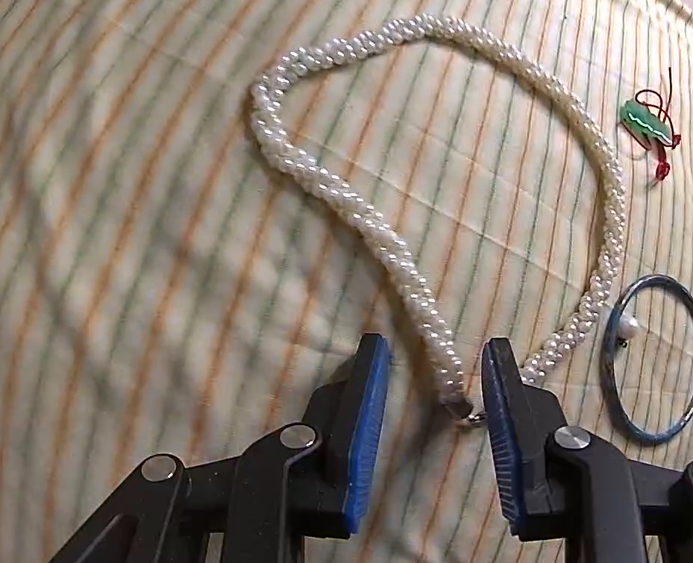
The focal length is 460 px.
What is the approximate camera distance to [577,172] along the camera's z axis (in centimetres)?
15.7

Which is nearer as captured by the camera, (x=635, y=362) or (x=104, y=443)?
(x=104, y=443)

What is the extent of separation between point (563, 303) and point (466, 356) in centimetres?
4.3

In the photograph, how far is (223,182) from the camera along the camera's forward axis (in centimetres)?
12.4

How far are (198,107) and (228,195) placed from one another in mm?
29

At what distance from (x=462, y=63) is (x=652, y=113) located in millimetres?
106

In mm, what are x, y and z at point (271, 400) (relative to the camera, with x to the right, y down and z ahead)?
(-21, 32, 121)

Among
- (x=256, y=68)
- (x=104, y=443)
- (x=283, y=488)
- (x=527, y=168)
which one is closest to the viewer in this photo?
(x=283, y=488)

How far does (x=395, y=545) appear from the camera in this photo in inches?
4.90

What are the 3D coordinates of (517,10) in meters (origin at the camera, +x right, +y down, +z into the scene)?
(0.069, -0.115, 0.161)

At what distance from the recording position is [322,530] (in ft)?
0.236

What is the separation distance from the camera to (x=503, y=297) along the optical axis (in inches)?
5.58

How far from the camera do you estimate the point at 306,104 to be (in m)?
0.133

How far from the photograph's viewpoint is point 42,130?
0.360 ft

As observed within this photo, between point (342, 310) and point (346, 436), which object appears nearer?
point (346, 436)

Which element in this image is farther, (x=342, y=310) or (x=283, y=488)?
(x=342, y=310)

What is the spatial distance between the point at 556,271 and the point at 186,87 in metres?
0.136

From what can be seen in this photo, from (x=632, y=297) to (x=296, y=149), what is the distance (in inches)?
5.37

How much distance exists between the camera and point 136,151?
11.8 cm

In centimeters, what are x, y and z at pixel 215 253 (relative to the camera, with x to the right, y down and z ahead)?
(-3.6, -0.7, 12.2)

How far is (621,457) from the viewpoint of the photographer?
66mm

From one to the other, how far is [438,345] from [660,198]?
0.423 ft

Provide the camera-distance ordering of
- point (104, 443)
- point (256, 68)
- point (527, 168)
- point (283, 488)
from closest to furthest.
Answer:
point (283, 488) → point (104, 443) → point (256, 68) → point (527, 168)
